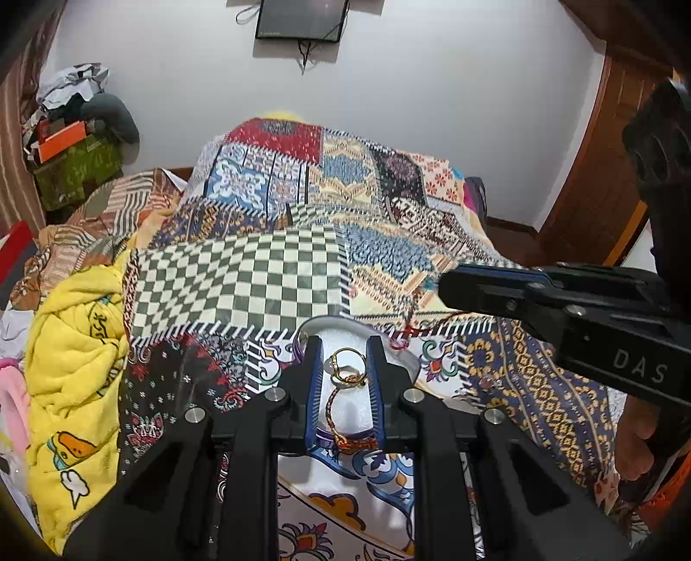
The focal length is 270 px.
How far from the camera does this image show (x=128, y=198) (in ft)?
2.092

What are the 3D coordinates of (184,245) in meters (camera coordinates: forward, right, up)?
(0.290, -0.206, 0.041)

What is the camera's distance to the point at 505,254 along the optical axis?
159.8 centimetres

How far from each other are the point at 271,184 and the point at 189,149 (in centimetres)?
110.4

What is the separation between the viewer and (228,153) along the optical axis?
48.5cm

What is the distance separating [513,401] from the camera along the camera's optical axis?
0.717ft

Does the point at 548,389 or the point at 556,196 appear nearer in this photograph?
the point at 548,389

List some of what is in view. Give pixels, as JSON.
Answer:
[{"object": "white round dish", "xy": [404, 365]}, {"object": "wooden door", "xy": [605, 181]}, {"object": "braided cord bracelet", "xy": [331, 406]}, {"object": "yellow blanket", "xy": [74, 345]}, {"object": "gold ring", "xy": [346, 365]}]

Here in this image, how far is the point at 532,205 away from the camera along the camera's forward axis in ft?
5.724

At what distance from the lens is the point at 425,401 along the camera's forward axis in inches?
2.93

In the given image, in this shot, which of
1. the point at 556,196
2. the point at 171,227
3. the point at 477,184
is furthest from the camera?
the point at 556,196

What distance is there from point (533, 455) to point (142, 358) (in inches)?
11.53

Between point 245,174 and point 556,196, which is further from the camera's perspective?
point 556,196

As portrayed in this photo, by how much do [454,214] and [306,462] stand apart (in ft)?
2.261

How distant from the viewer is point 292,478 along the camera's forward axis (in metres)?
0.135

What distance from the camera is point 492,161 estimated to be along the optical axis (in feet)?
4.791

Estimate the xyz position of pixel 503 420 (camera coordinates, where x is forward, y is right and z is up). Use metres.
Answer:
(0.061, 0.047, -0.043)

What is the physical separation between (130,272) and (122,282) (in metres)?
0.043
